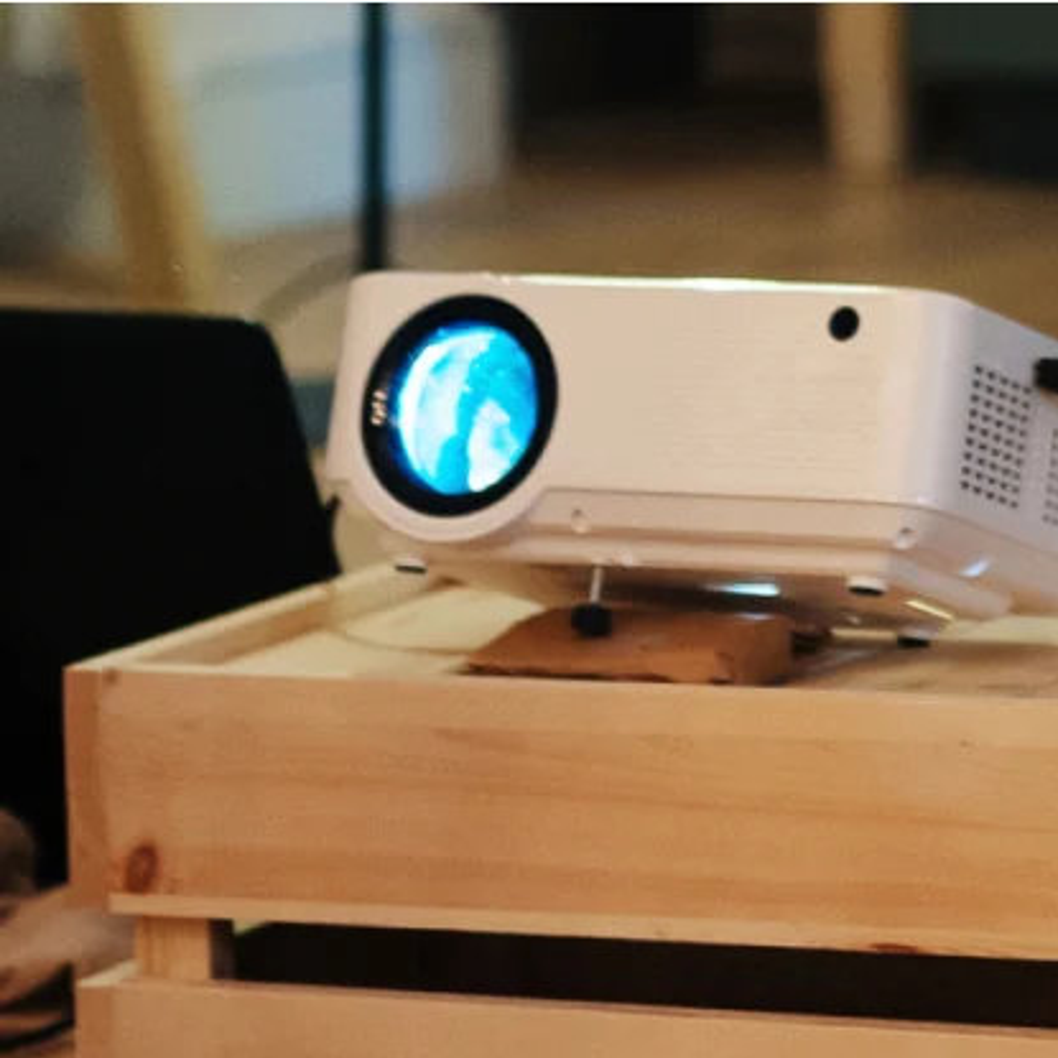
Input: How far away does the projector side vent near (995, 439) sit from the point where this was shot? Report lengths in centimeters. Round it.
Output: 146
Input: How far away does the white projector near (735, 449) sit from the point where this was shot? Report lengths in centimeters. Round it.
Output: 145
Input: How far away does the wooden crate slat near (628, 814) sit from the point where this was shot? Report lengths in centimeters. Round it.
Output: 146
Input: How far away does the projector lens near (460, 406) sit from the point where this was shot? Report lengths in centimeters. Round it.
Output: 149
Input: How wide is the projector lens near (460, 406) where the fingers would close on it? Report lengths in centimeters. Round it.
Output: 7
